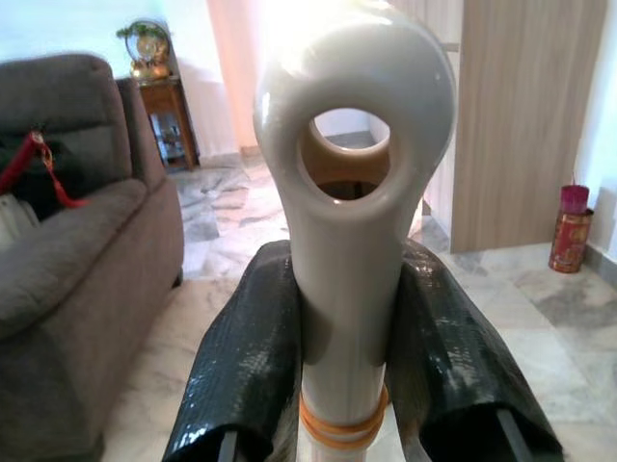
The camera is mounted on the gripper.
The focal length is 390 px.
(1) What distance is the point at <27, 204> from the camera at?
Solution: Roughly 40.0 inches from the viewpoint.
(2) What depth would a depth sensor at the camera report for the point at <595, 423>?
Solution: It's roughly 33.6 inches from the lens.
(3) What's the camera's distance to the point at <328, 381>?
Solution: 3.4 inches or so.
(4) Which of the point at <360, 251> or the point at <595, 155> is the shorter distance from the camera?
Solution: The point at <360, 251>, by the look of it.
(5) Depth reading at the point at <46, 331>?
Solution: 31.0 inches.
